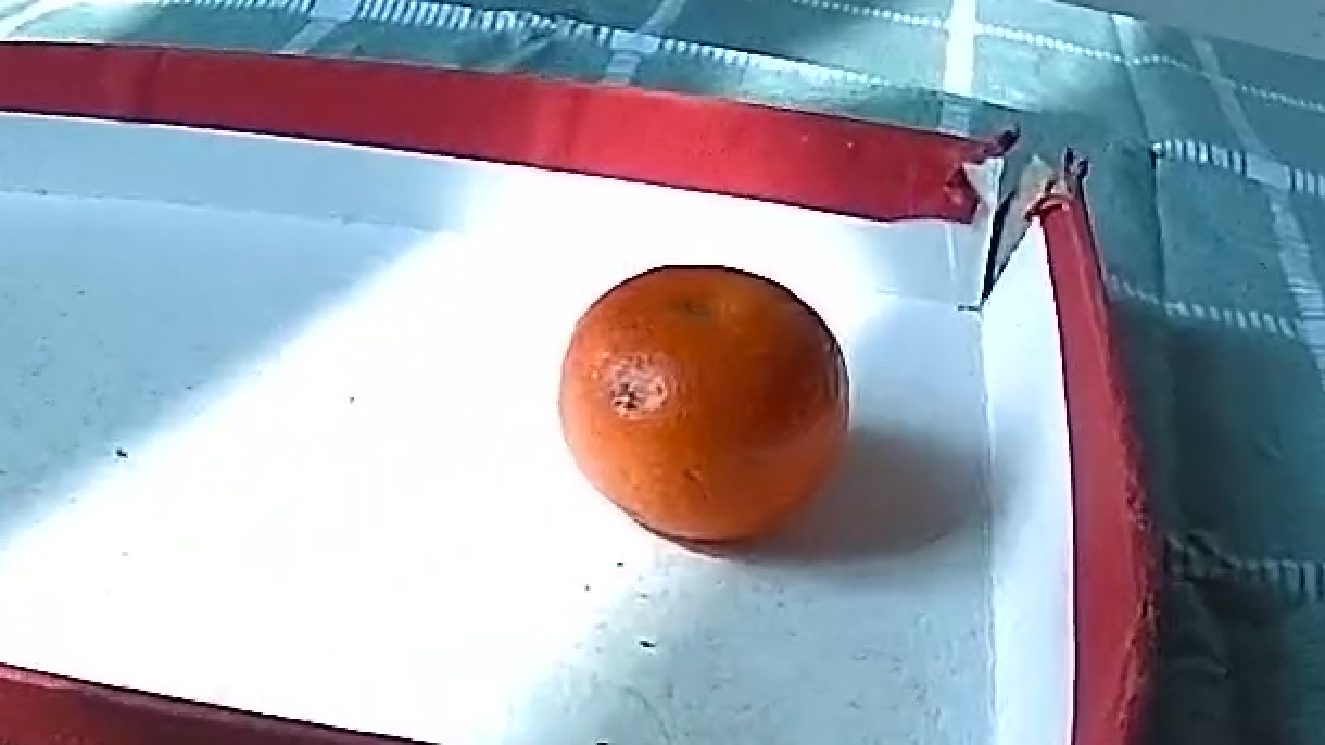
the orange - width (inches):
1.7
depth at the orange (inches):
8.9
